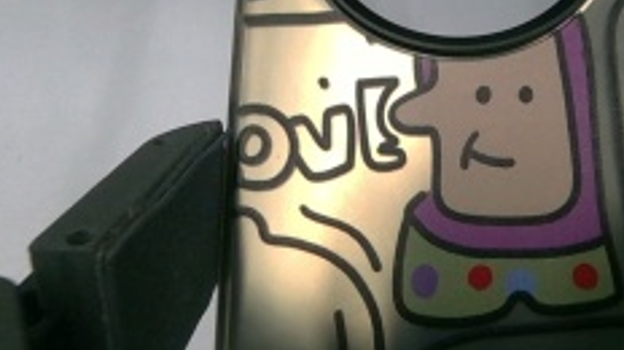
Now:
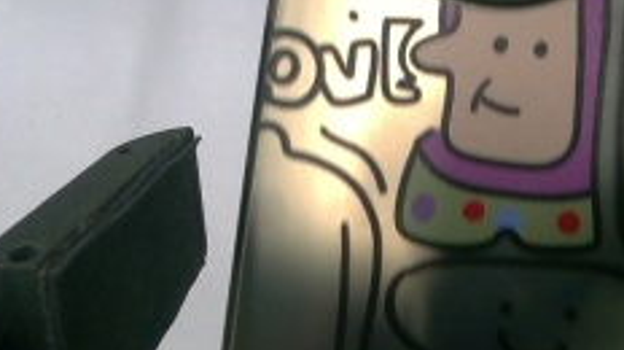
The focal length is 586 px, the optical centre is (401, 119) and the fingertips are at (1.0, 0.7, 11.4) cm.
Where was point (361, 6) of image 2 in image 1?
[331, 72]
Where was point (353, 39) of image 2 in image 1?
[326, 106]
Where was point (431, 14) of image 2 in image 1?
[406, 72]
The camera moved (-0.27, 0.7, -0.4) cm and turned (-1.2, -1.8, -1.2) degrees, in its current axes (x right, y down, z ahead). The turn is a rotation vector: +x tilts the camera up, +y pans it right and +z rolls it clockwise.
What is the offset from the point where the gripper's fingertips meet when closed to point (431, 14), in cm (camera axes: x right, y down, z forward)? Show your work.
In image 1: (406, 72)
Lens distortion: small
Corrected for the turn = (406, 72) rotated by (1.2, 1.8, 1.2) degrees = (426, 60)
Parallax in y = 60 − 14 = 46 px
Pixels from centre = 60 − 119 = -59 px
Depth = (focal length × move down − pixels from centre × move ahead) / parallax = (586 × 0.7 − (-59) × (-0.4)) / 46 = (410.2 − 23.6) / 46 = 386.6 / 46 = 8.4 cm
Right of the camera = (x − centre x) × depth / focal length = (431 − 401) × 8.4 / 586 = 0.4 cm
Down from the camera = (y − centre y) × depth / focal length = (14 − 119) × 8.4 / 586 = -1.5 cm
From the fingertips = (right, down, depth) − fingertips = (0.4, -1.5, 8.4) − (1.0, 0.7, 11.4) = (-0.6, -2.2, -3.0) cm
If I closed now, would that point be between the fingertips? no
